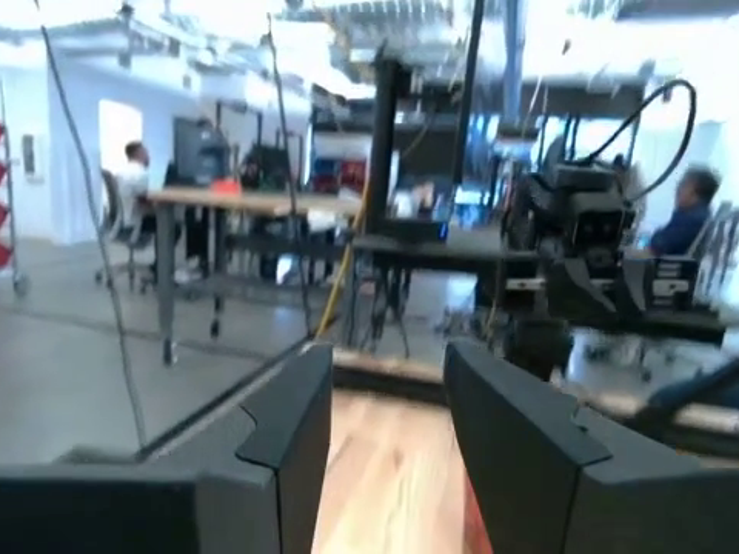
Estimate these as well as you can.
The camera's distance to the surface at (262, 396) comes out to 7.7 cm.
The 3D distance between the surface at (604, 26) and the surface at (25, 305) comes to 535.1 cm.
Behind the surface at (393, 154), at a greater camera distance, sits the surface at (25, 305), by 272.6 cm.
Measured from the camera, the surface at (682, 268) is 49.3 cm away.
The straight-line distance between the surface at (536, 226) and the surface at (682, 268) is 15.6 cm.
